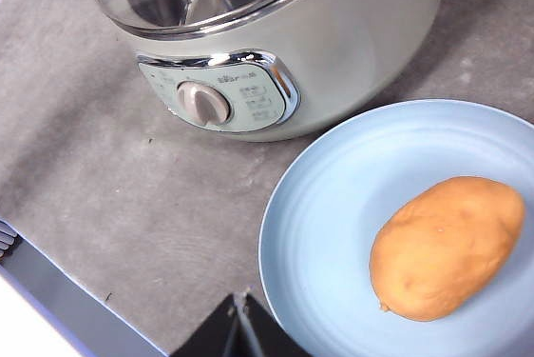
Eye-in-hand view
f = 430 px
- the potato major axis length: 92mm.
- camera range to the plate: 318mm.
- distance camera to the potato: 224mm.
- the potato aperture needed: 60mm.
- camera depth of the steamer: 277mm.
